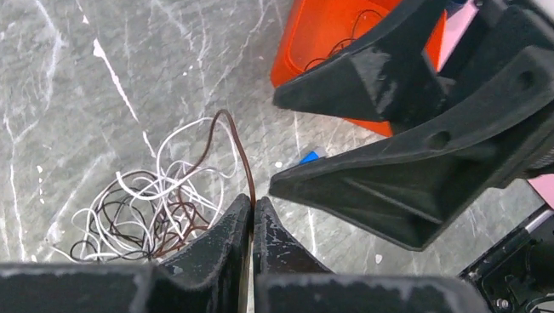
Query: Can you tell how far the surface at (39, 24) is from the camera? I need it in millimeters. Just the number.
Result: 371
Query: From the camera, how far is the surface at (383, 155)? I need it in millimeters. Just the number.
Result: 151
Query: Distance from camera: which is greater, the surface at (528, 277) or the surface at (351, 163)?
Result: surface at (528, 277)
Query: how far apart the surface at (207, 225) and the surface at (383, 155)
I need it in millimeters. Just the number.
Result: 264
